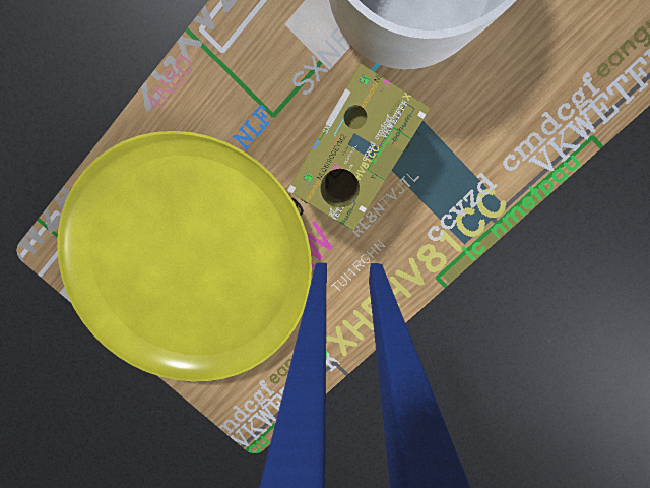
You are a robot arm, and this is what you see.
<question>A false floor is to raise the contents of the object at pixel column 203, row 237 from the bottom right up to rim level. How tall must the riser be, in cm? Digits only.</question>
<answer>1.2</answer>
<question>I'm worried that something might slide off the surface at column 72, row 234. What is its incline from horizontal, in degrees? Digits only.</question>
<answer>39</answer>
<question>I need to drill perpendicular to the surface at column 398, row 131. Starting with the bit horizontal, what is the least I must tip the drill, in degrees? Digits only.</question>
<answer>90</answer>
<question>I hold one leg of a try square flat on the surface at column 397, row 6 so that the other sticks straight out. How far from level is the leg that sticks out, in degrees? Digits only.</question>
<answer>90</answer>
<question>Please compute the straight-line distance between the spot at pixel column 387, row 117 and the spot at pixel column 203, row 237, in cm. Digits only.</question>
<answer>15.5</answer>
